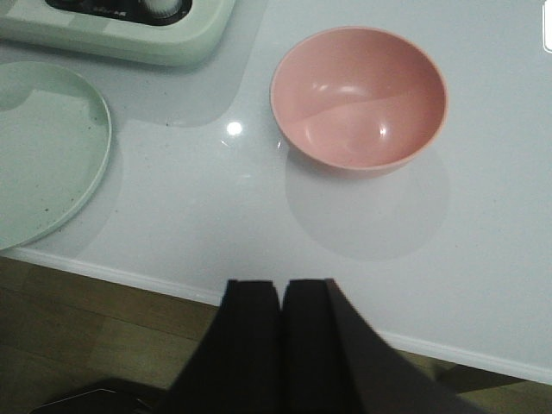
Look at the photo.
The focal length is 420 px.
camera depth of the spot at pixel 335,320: 3.5 inches
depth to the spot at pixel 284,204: 14.0 inches
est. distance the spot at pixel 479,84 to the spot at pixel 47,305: 44.2 inches
